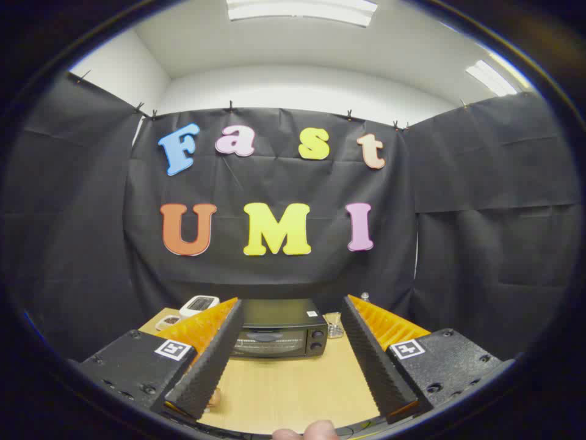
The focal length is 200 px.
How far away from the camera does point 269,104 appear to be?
115.3 centimetres

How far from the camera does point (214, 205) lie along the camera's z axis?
1.008 metres

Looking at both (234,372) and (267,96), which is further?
(267,96)

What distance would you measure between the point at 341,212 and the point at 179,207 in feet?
2.969

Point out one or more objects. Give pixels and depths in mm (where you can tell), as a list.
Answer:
- small glass jar [333,326]
- small dish [168,322]
- black toaster oven [278,330]: 506 mm
- wooden table [294,385]

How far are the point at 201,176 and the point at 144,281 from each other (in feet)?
2.528

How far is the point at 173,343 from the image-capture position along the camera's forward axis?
62 mm

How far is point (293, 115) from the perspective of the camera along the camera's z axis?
3.745 ft

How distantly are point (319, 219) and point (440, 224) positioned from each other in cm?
73.8

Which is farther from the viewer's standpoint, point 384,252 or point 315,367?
point 384,252

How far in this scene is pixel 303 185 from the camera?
1.106 meters

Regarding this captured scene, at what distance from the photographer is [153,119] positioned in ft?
3.151

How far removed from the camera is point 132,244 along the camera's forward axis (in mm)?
852

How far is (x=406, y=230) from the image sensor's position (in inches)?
44.35

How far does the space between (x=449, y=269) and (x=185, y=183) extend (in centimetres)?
160.4

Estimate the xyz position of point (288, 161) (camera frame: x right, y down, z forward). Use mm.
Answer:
(-26, -388, 1105)

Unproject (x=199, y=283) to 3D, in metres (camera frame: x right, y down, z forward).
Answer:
(-0.486, 0.370, 0.907)

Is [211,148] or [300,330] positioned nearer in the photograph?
[300,330]
